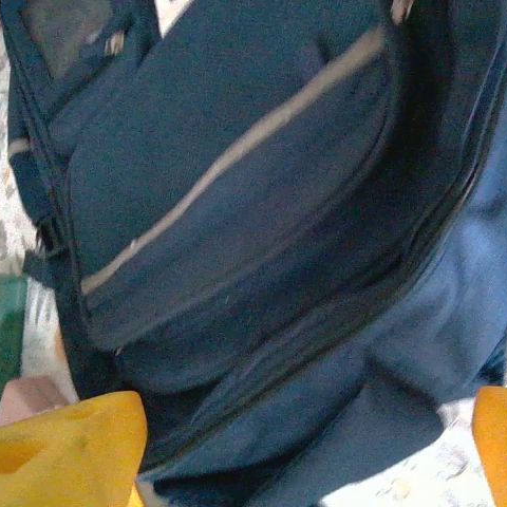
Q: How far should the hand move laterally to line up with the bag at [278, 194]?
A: Left 0.012 metres
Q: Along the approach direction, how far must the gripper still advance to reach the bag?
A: 0.104 metres
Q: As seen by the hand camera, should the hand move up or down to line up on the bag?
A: Up
